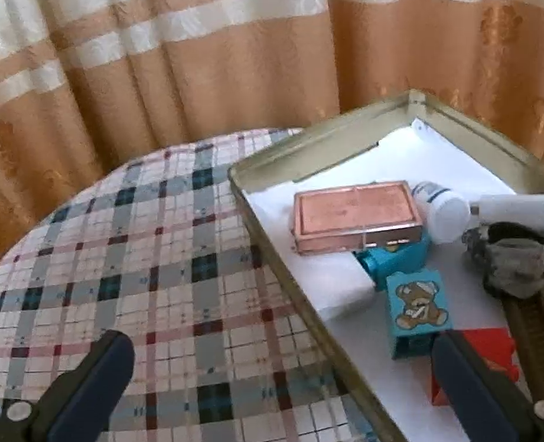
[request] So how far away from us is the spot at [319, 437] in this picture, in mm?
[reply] 169mm
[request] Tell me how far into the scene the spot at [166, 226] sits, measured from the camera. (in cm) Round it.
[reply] 31cm
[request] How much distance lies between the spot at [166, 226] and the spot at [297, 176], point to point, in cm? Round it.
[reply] 12cm
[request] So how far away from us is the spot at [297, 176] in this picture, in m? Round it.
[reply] 0.31m
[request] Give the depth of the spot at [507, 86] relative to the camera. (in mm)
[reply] 512mm
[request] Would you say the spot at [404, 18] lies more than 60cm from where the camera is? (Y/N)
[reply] N
